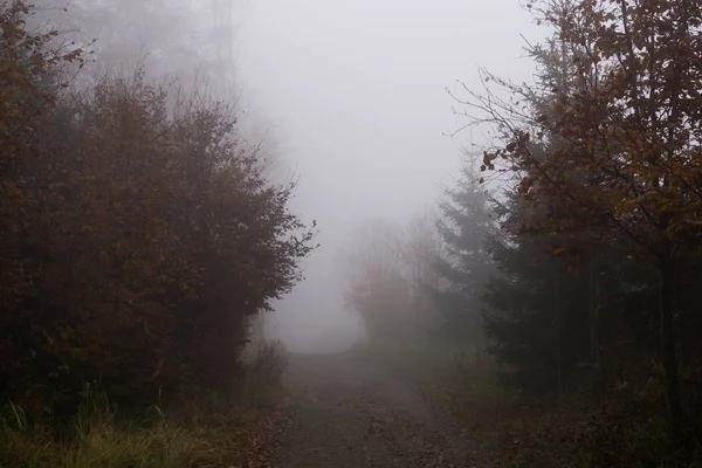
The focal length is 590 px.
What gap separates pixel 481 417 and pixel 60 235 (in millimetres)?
9399

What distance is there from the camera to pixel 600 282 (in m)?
12.5

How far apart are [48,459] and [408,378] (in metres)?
17.1

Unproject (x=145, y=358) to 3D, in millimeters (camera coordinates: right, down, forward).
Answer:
(-3914, 2375, 11211)

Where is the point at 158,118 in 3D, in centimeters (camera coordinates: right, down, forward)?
(-471, -282, 1439)

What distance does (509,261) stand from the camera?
15008 millimetres

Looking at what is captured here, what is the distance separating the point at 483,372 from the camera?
18.2 metres

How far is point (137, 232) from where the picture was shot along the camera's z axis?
417 inches

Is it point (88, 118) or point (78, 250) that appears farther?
point (88, 118)

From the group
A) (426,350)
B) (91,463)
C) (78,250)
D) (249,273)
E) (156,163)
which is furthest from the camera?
(426,350)

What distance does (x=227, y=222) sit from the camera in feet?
49.1

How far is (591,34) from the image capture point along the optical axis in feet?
25.3

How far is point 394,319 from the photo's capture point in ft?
128

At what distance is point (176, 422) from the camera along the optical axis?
419 inches

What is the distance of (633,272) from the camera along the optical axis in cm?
1135

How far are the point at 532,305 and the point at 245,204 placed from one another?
25.6 ft

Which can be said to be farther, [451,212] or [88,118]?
[451,212]

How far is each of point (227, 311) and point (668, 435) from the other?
33.3 feet

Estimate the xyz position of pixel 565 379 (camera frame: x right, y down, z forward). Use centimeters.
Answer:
(498, 338, 1365)

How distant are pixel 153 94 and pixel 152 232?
17.5 ft

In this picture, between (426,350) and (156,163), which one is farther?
(426,350)

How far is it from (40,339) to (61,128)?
4580 millimetres

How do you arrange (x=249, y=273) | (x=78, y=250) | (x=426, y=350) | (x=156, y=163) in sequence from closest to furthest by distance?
1. (x=78, y=250)
2. (x=156, y=163)
3. (x=249, y=273)
4. (x=426, y=350)
